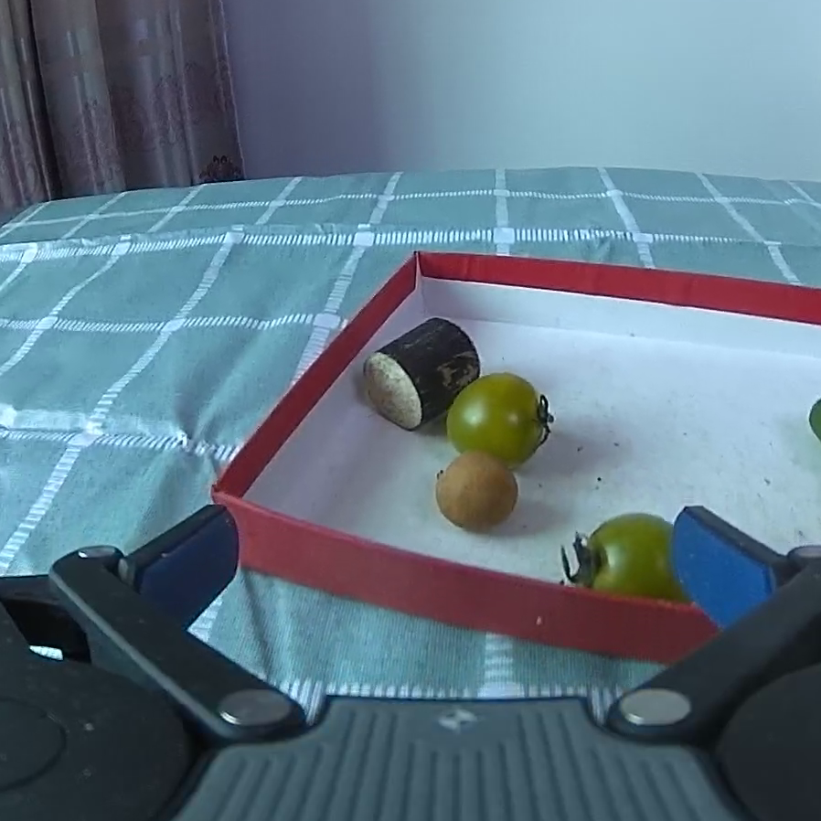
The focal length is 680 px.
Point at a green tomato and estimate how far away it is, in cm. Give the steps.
Position in the image: (498, 417)
Opposite edges: (452, 403), (548, 431)
Size in the image = √((548 − 452)² + (431 − 403)²) = 100 px
Real size ≈ 3.5 cm
Depth = focal length × real size ÷ size in the image = 680 × 3.5 ÷ 100 = 23.8 cm
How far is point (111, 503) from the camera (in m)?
0.233
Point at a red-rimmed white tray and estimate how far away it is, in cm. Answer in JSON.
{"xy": [681, 384], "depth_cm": 28.8}
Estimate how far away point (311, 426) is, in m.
0.248
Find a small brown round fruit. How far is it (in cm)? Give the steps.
Position in the image: (473, 487)
Opposite edges: (449, 465), (504, 520)
Size in the image = √((504 − 449)² + (520 − 465)²) = 78 px
Real size ≈ 2.5 cm
Depth = focal length × real size ÷ size in the image = 680 × 2.5 ÷ 78 = 21.8 cm
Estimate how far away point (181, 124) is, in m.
1.116
